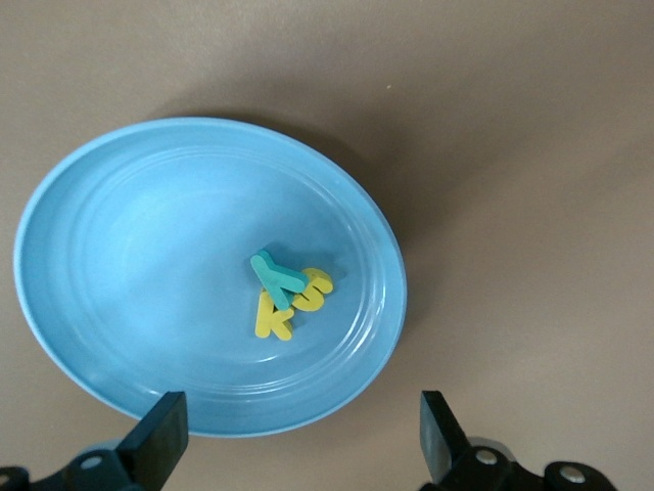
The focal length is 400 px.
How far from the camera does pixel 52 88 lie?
17.9cm

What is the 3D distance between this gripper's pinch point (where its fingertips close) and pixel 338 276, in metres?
0.08

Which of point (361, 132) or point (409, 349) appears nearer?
point (361, 132)

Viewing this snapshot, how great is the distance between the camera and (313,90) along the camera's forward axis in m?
0.19

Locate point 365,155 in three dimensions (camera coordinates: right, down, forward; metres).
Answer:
(0.018, -0.048, 0.201)

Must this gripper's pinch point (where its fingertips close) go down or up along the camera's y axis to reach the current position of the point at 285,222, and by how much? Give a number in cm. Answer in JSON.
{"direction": "up", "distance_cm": 7.7}

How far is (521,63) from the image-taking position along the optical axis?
0.612 feet

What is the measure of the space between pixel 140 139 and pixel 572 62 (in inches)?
8.03

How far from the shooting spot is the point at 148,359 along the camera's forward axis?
0.24 meters

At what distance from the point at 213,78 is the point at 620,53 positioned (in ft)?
0.63

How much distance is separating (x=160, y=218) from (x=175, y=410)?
104 mm

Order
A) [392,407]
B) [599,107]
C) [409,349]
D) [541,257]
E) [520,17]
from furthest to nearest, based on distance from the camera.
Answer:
[392,407] > [409,349] > [541,257] > [599,107] > [520,17]

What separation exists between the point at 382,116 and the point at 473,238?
0.289 feet

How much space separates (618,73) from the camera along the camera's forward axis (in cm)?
19.1

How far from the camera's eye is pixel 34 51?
6.79 inches

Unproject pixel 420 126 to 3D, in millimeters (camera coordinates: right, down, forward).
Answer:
(45, -61, 197)

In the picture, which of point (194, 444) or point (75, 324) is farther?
point (194, 444)

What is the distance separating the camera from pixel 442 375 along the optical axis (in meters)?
0.27

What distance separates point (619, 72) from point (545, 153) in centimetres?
4.8

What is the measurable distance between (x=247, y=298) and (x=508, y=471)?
0.16 meters

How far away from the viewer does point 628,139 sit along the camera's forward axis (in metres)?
0.21

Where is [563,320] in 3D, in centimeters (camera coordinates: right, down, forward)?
(15.2, 4.6, 25.7)

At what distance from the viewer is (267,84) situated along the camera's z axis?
0.603 ft

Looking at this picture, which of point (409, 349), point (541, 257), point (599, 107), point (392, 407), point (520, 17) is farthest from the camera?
point (392, 407)

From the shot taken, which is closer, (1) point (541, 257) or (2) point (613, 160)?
(2) point (613, 160)

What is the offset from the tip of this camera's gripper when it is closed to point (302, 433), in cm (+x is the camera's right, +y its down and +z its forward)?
(-1.0, 7.2, 12.5)

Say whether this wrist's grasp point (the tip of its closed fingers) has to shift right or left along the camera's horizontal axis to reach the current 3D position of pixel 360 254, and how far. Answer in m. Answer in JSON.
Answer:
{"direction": "right", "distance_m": 0.026}
